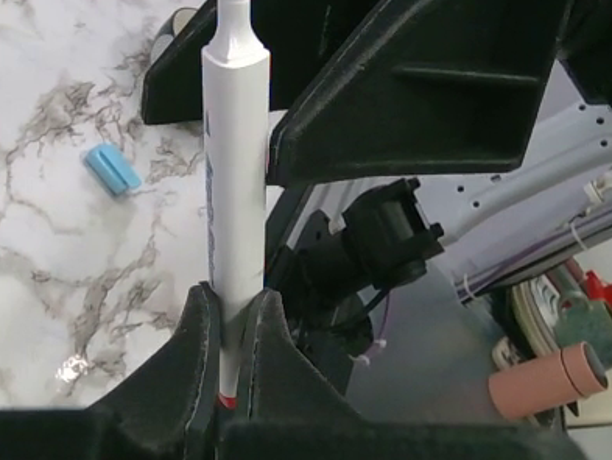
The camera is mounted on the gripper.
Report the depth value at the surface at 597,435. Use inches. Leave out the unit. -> 106.3
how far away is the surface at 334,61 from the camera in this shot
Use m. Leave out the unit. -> 0.128
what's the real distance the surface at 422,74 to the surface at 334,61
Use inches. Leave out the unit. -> 0.9
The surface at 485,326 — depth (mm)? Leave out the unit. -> 936
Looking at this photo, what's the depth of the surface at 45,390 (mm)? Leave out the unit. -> 359
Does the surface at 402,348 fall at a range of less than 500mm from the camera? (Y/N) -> N
